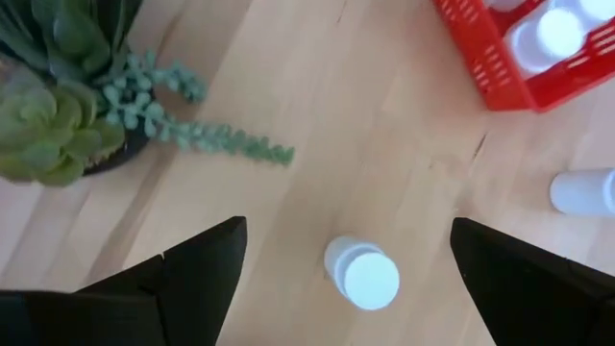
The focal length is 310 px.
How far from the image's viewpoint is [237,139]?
0.849ft

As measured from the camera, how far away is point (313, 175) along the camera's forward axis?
270mm

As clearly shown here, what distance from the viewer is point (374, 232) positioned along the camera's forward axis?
0.27m

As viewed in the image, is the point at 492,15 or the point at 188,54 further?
the point at 492,15

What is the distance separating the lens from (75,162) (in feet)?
0.59

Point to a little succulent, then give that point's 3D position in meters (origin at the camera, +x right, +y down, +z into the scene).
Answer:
(59,106), at (-0.136, -0.038, 0.167)

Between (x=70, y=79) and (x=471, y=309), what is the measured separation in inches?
13.57

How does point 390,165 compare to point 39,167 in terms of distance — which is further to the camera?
point 390,165

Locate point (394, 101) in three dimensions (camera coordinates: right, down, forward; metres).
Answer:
(0.077, -0.069, 0.284)

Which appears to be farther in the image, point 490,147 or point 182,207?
point 490,147

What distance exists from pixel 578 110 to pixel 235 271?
37.1 cm

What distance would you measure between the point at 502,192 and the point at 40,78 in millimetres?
361

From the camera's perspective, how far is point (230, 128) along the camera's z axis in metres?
0.26

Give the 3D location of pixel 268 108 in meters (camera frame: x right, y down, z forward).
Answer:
(-0.036, -0.059, 0.269)

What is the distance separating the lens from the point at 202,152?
25.9 centimetres

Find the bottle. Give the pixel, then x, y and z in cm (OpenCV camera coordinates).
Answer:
(362,274), at (3.3, 6.2, 19.7)

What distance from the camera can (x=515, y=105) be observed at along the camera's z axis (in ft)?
0.84

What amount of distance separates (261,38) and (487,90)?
0.21 metres

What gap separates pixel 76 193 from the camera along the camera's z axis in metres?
0.24
